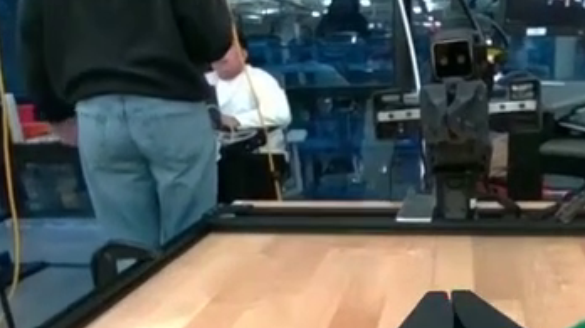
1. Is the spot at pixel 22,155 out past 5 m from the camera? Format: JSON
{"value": false}
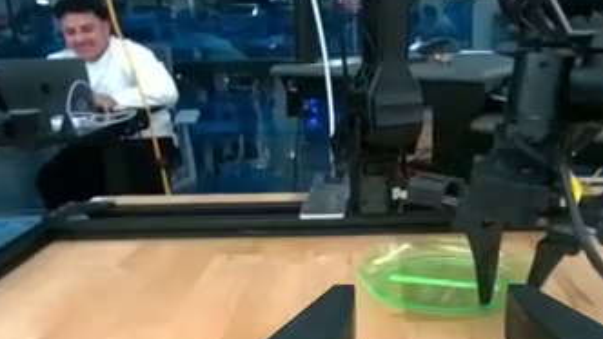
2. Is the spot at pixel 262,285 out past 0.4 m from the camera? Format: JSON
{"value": true}
